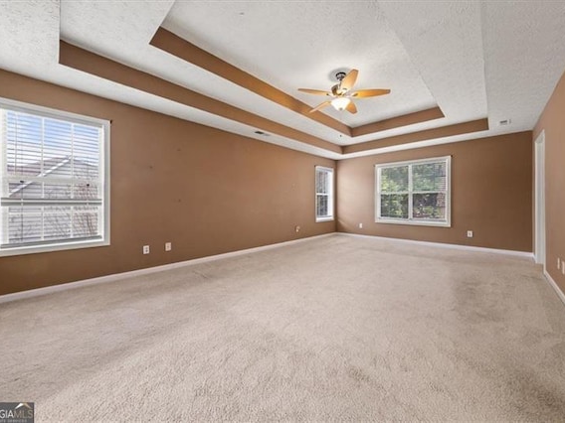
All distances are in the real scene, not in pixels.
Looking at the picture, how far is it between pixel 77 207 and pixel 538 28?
489cm

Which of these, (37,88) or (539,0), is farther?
(37,88)

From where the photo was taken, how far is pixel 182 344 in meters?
1.83

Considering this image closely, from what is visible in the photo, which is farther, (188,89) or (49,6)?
(188,89)

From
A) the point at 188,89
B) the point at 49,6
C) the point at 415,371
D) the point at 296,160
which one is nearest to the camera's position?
the point at 415,371

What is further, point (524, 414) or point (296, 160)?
point (296, 160)

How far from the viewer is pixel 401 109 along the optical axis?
4.48m

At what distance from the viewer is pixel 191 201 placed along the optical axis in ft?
13.6

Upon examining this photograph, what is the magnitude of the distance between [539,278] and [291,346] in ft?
11.7

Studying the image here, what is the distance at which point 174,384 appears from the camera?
143cm

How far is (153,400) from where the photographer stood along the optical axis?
4.32 feet

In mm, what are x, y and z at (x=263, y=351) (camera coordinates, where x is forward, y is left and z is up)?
(1731, 132, -980)

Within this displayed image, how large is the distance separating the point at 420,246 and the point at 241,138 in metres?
4.53

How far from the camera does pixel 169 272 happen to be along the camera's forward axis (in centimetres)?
367

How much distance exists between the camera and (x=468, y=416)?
1159 mm

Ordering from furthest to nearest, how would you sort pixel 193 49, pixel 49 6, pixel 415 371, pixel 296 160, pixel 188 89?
pixel 296 160, pixel 188 89, pixel 193 49, pixel 49 6, pixel 415 371

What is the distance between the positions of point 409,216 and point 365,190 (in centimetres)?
132

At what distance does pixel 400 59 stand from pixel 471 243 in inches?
162

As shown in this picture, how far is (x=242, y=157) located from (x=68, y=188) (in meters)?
2.66

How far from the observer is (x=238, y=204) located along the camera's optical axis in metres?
4.82

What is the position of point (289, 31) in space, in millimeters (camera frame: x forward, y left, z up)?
(2446, -79, 1796)

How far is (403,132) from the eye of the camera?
17.0 ft

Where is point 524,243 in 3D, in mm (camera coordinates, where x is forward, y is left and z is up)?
(4380, -4467, -595)
